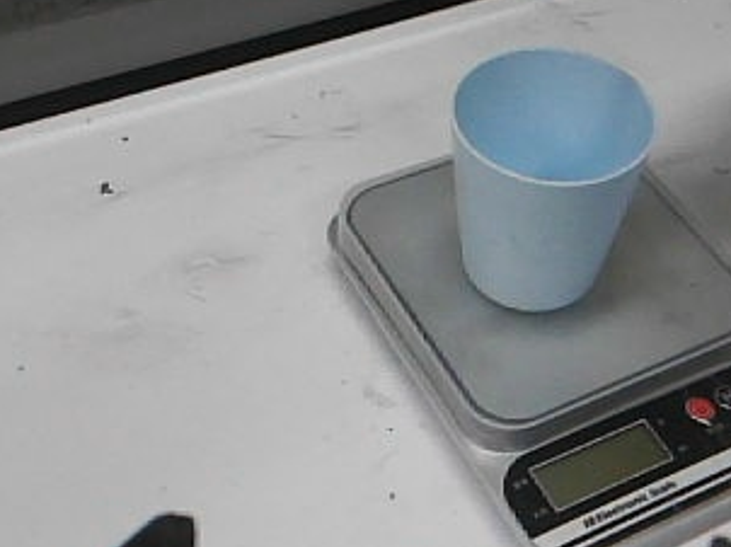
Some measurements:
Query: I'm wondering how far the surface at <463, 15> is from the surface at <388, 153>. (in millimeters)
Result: Just about 124 millimetres.
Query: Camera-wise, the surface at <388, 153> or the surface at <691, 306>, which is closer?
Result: Looks like the surface at <691, 306>.
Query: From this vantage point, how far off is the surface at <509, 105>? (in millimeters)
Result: The depth is 458 millimetres.
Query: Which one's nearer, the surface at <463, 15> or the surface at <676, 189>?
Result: The surface at <676, 189>, I think.
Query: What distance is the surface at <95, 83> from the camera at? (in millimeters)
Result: The surface at <95, 83> sits about 617 millimetres away.
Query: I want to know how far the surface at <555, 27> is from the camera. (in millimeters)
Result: Roughly 667 millimetres from the viewpoint.
